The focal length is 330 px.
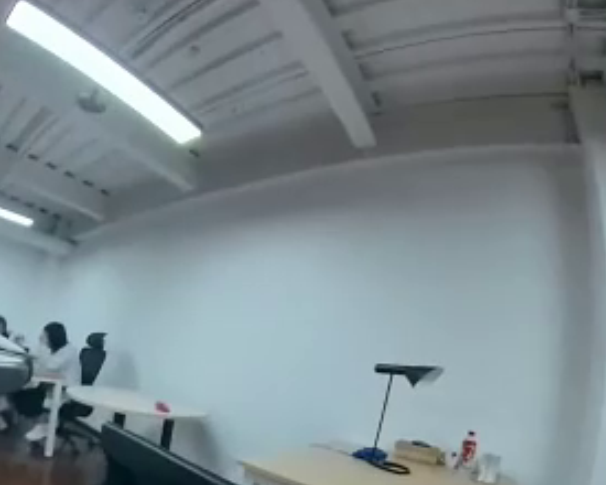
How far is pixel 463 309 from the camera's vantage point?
188.9 centimetres

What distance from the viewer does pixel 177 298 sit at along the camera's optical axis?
9.891 feet

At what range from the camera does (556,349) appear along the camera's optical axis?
5.156 feet

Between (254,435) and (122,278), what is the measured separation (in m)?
2.566

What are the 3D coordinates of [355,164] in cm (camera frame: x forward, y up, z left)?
(256.6, 58.0, -39.0)

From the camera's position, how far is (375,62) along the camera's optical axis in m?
2.223

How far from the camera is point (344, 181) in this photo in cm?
263.3

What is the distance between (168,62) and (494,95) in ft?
7.357

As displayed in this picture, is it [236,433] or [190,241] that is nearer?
[236,433]

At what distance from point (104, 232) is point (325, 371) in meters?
3.728

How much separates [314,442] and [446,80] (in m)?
2.566

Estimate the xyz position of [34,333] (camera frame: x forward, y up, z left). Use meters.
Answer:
(4.286, -1.251, 4.434)

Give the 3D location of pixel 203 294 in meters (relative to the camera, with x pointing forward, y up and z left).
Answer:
(2.872, -0.439, 0.883)

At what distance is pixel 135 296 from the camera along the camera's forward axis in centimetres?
335.0

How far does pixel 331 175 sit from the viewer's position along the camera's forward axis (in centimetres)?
271.5

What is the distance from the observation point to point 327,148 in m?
2.707

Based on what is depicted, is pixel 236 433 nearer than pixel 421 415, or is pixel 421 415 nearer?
pixel 421 415

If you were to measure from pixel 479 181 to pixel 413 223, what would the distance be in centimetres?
51.1

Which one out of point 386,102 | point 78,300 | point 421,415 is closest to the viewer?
point 421,415

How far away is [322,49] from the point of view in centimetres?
182.4

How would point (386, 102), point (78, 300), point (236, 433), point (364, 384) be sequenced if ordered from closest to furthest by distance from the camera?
1. point (364, 384)
2. point (236, 433)
3. point (386, 102)
4. point (78, 300)

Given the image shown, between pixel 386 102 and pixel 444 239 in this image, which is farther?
pixel 386 102

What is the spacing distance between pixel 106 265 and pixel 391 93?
12.107 feet
